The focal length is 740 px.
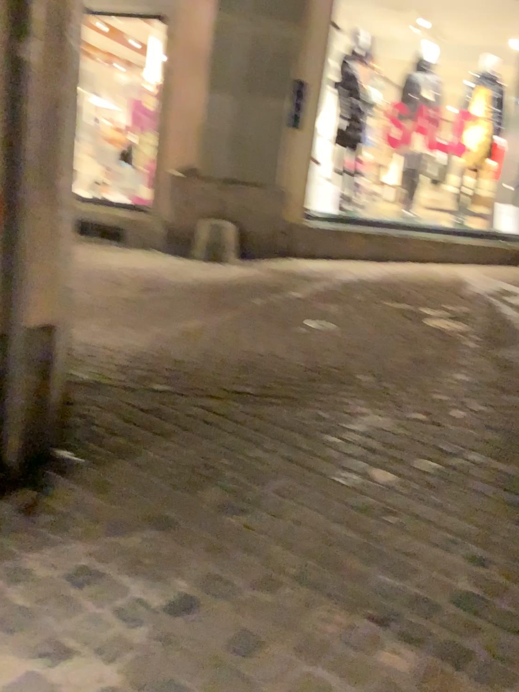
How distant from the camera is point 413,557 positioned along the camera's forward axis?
6.73ft

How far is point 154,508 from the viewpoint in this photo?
86.5 inches

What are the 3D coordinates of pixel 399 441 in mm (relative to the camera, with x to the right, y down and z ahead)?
(519, 356, 2758)

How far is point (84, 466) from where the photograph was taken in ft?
7.87

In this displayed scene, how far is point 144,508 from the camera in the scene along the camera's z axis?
2193 mm

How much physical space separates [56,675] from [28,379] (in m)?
1.10

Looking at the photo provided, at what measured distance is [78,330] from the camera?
155 inches

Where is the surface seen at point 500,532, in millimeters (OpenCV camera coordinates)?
(715, 554, 2204)

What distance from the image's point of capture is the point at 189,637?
5.60ft

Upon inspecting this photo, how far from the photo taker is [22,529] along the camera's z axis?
80.8 inches

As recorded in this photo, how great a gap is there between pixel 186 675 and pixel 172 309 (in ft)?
10.4

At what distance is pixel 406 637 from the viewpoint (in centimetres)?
175

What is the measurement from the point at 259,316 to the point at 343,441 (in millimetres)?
1960

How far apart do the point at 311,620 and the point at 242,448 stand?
88 centimetres

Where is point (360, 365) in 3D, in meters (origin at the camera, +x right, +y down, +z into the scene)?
(0.50, 0.09, 3.68)

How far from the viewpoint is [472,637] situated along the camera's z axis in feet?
5.78

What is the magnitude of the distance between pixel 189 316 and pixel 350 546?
257 cm

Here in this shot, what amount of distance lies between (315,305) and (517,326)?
1.31 metres
